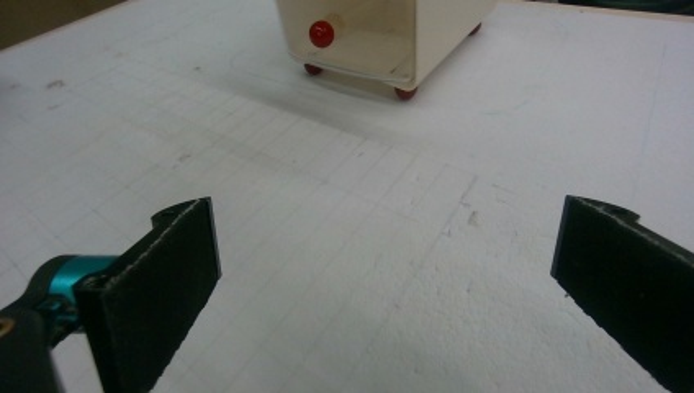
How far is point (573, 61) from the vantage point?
0.922 ft

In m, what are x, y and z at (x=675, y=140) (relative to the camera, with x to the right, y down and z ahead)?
(0.195, -0.033, 0.210)

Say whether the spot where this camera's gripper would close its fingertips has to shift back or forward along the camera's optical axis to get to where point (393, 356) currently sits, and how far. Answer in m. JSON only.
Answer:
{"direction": "forward", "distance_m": 0.032}

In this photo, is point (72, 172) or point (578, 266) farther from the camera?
point (72, 172)

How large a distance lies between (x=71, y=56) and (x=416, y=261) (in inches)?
18.88

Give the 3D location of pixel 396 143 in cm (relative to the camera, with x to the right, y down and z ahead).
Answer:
(3.4, -3.5, 23.7)

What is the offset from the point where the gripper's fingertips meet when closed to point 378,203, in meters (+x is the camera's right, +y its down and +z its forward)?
(0.010, -0.002, 0.089)

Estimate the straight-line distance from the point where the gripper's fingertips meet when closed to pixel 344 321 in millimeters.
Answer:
66

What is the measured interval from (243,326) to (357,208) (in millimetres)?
85

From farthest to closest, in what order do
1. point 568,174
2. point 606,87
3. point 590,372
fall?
1. point 606,87
2. point 568,174
3. point 590,372

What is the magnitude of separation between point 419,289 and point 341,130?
0.436 feet

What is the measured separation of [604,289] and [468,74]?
24.4 centimetres

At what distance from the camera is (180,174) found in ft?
0.792

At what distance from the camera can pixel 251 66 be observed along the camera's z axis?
34.3cm

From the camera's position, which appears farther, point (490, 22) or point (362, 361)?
point (490, 22)

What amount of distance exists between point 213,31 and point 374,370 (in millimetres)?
418

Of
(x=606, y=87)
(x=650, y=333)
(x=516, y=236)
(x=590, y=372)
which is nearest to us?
(x=650, y=333)

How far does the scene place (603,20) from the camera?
32.4cm

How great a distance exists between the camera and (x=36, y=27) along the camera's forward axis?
4.017 ft

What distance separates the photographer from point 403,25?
0.222m

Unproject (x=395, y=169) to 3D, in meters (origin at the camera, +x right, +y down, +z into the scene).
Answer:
(0.030, -0.016, 0.220)

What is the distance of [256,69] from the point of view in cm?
33.6

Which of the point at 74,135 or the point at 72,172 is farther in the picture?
the point at 74,135

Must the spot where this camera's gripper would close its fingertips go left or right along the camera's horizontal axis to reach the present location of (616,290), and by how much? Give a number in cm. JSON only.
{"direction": "right", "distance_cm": 4.8}

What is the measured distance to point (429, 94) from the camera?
0.895ft

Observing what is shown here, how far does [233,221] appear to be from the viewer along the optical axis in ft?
0.675

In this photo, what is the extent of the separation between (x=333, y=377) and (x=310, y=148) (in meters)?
0.149
